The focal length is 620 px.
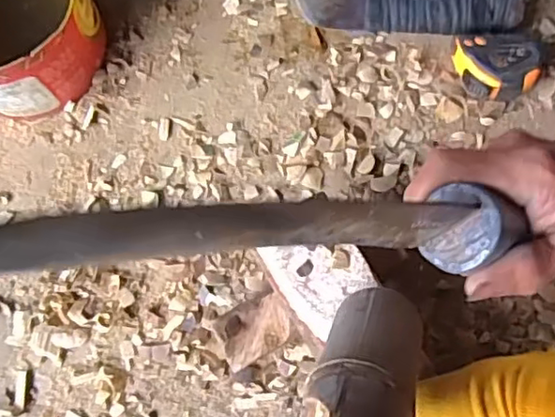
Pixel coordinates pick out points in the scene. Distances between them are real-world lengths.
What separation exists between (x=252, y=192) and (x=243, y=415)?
18.8 cm

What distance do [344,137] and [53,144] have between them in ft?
0.872

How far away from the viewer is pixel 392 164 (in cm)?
54.3

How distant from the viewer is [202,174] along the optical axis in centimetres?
55.2

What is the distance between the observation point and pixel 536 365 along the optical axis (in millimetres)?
384

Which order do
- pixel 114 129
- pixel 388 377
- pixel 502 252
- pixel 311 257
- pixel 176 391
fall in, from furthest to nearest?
pixel 114 129, pixel 176 391, pixel 311 257, pixel 388 377, pixel 502 252

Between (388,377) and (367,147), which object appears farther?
(367,147)

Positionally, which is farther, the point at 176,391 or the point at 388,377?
the point at 176,391

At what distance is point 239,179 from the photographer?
1.807ft

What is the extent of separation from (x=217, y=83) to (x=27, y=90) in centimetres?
16.5

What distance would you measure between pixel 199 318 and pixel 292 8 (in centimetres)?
30.0

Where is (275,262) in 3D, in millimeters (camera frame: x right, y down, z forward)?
(-2, 39, 450)

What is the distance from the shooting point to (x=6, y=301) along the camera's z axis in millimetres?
529

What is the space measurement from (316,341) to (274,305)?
0.200 ft

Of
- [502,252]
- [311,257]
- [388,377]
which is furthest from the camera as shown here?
[311,257]

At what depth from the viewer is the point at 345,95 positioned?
1.848ft

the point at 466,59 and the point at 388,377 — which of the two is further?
the point at 466,59

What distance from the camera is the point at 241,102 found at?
1.862 feet

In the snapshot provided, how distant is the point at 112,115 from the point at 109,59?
55 millimetres

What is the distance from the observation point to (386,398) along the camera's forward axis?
12.56 inches

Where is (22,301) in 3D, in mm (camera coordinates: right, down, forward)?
(-218, 80, 528)

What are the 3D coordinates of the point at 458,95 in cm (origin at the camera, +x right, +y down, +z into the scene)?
(16.6, -10.3, 56.0)

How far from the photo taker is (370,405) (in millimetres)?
310
